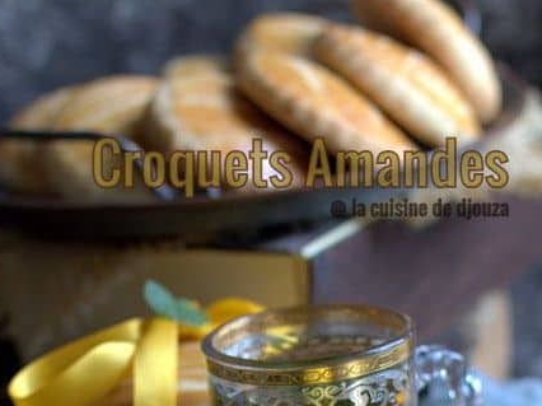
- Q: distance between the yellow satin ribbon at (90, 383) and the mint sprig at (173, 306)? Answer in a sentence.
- In the real scene, the yellow satin ribbon at (90, 383) and the mint sprig at (173, 306) are separated by 4.4 cm, point to point.
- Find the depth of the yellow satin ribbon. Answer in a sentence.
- The estimated depth of the yellow satin ribbon from the camera is 60.2 cm.
